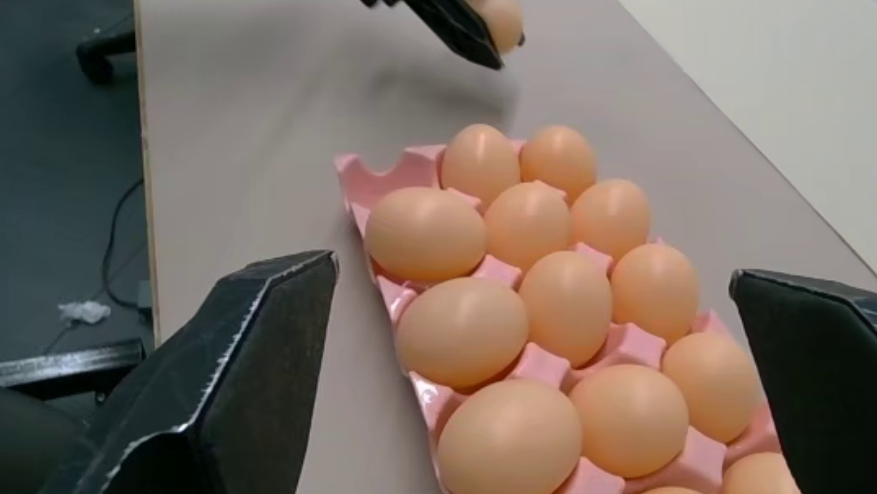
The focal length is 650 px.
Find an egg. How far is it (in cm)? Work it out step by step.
Pixel: (509, 444)
Opposite edges: (465, 401), (554, 490)
Size in pixels = √((554 − 465)² + (490 − 401)²) = 126 px
Real size ≈ 3.9 cm
Distance = focal length × real size ÷ size in pixels = 650 × 3.9 ÷ 126 = 20.1 cm
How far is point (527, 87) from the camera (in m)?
0.43
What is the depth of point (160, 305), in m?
0.26
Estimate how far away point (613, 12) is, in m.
0.56
